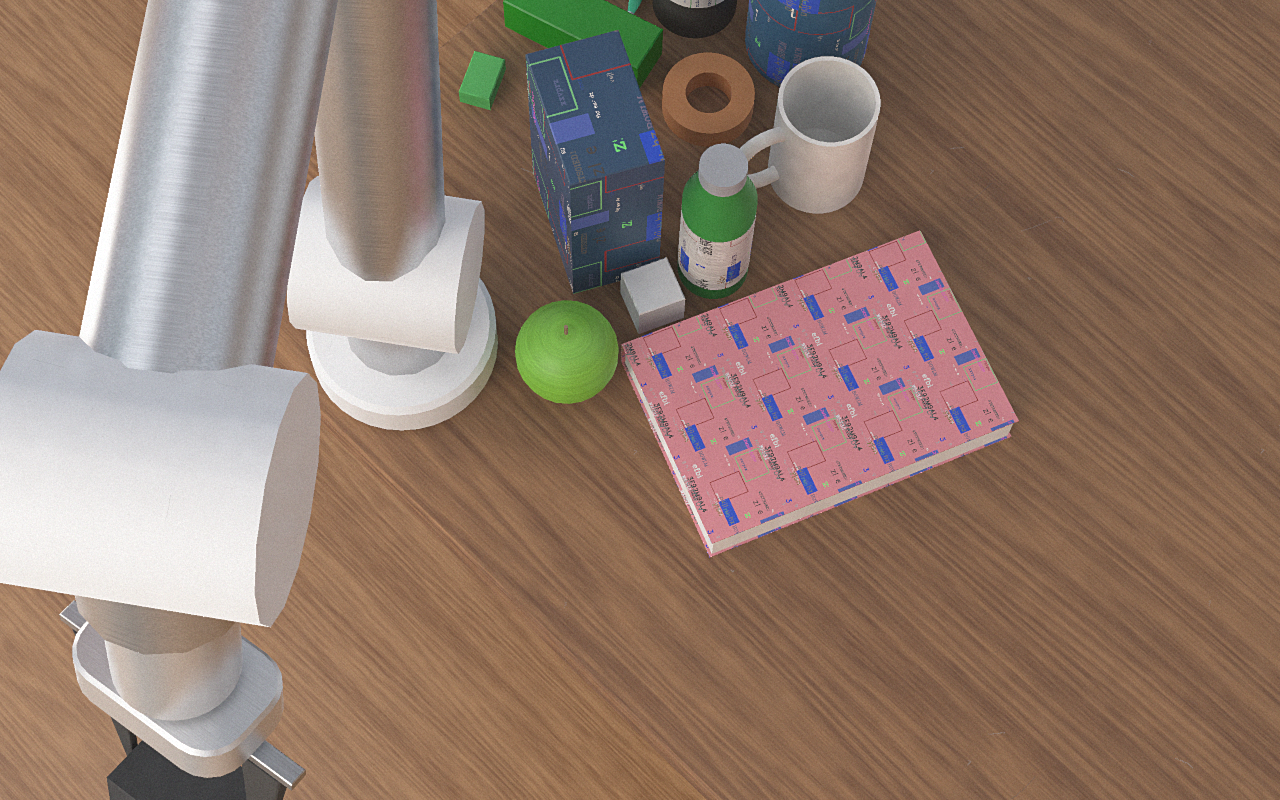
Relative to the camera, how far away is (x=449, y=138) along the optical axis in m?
1.525

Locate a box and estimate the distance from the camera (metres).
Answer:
(595, 159), 1.342 metres

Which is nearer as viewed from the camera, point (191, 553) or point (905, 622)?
point (191, 553)

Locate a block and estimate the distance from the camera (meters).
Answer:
[482, 80], 1.525 meters

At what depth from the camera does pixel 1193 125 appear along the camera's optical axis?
153.8 centimetres

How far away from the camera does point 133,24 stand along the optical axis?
263.1cm

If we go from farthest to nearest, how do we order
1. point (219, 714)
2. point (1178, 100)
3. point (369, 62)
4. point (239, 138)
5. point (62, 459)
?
point (1178, 100), point (369, 62), point (219, 714), point (239, 138), point (62, 459)

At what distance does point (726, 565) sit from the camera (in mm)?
1415

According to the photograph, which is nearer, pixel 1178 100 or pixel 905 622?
pixel 905 622

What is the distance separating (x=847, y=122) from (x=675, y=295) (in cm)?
17.7

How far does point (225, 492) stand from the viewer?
2.497 feet

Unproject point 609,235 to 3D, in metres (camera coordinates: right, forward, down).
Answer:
(-0.020, 1.417, -0.105)

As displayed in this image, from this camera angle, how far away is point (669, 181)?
151.6 centimetres

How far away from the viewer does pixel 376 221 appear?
1.258 meters

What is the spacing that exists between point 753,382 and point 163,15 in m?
0.663

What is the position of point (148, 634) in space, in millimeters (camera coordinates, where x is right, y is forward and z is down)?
(-185, 833, 88)

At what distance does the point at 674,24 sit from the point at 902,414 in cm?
33.2

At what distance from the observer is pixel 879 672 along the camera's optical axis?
4.563 feet

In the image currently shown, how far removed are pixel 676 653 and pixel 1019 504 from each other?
24.4cm
